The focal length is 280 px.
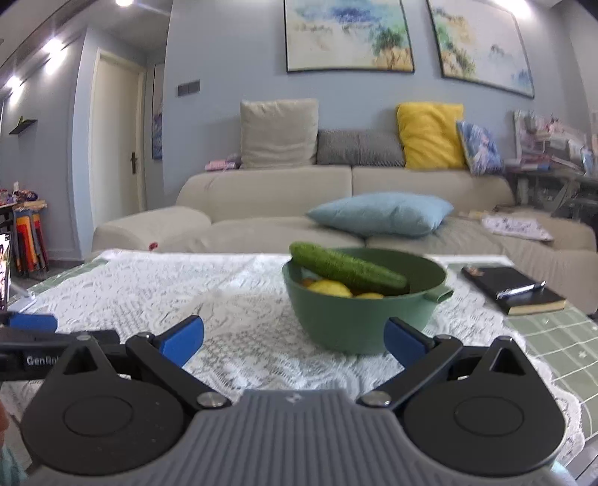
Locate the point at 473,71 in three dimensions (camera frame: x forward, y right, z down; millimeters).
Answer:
(1243, 1148, -1163)

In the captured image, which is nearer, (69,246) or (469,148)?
(469,148)

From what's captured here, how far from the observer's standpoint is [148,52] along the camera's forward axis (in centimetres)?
244.4

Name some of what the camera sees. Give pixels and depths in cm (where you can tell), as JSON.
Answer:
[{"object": "dark green cucumber", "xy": [348, 268], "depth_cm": 33.7}, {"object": "pen", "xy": [515, 291], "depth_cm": 35.4}, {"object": "beige sofa", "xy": [280, 209]}, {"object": "green bowl", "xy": [359, 322], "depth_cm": 25.2}]

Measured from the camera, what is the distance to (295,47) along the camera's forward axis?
4.579ft

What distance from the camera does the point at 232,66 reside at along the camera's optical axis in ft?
4.92

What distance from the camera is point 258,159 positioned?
1503mm

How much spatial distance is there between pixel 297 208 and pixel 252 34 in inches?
49.09

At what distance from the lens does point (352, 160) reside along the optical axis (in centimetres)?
142.3

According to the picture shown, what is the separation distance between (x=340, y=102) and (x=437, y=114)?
22.63 inches

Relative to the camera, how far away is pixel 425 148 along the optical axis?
132.1cm

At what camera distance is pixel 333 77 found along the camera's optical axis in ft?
4.72

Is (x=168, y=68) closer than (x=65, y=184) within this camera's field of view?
Yes

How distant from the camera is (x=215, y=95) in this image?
1563 millimetres

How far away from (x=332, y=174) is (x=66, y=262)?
2525mm

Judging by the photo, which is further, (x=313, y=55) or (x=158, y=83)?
(x=158, y=83)

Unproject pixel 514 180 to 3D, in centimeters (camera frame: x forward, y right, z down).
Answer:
(126.5, 132.8, -43.2)

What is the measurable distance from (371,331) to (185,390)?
8.89 inches
